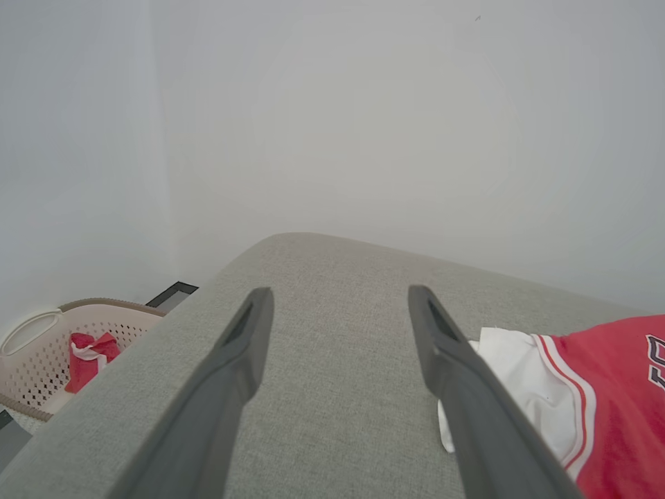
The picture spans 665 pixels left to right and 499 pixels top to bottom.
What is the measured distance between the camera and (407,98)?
53.8cm

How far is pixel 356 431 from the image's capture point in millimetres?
252

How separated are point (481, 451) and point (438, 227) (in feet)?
1.99

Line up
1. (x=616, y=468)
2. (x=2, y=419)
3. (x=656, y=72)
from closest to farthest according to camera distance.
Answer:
1. (x=616, y=468)
2. (x=656, y=72)
3. (x=2, y=419)

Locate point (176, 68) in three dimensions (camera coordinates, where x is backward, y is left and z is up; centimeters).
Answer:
(-62.9, 29.2, 34.0)

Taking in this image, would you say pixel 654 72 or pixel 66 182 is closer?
pixel 654 72

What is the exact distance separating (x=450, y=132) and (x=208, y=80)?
0.45 m

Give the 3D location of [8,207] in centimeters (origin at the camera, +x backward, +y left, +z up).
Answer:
(-49.5, 47.5, 6.1)

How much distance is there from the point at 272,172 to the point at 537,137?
473 millimetres

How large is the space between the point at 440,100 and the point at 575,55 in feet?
0.64

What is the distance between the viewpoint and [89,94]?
55.5 centimetres

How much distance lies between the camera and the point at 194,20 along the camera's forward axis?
0.57 metres

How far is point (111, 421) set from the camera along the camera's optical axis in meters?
0.26

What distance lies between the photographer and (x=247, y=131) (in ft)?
2.13

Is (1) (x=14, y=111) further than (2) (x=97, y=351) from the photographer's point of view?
No

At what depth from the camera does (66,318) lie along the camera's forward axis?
0.63 meters

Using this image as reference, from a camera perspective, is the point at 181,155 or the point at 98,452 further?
the point at 181,155

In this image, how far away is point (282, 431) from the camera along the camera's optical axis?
0.828 ft

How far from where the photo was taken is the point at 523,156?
1.769ft

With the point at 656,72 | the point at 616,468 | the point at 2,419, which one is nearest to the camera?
the point at 616,468

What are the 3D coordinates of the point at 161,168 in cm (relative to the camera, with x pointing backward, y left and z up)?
(-75.6, 37.8, 17.9)

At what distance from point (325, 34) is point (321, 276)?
15.25 inches

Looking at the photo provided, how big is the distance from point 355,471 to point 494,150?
511 millimetres
